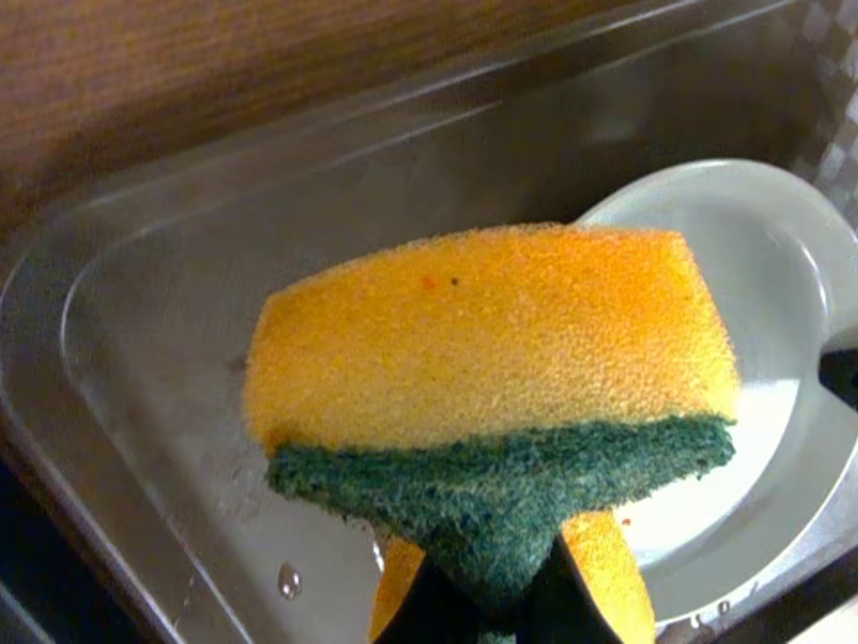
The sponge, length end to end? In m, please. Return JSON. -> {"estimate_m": 0.064}
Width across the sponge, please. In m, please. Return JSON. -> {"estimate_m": 0.043}
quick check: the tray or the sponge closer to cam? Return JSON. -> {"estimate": "sponge"}
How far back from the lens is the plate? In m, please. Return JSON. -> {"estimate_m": 0.250}
